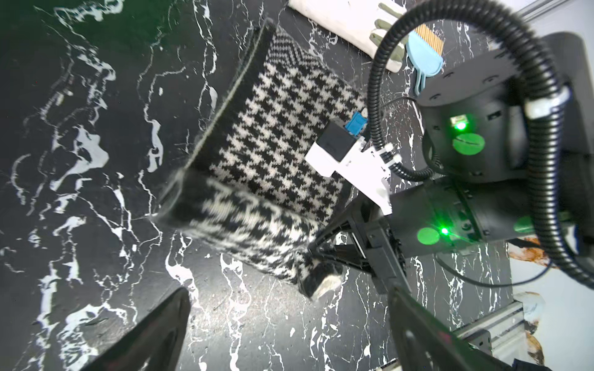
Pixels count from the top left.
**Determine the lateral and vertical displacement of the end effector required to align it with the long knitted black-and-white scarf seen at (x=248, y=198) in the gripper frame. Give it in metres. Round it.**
0.04 metres left; 0.02 metres down

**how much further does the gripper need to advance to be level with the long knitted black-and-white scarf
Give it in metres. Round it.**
Roughly 0.12 metres

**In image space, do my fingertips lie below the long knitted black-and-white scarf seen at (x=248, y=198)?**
Yes

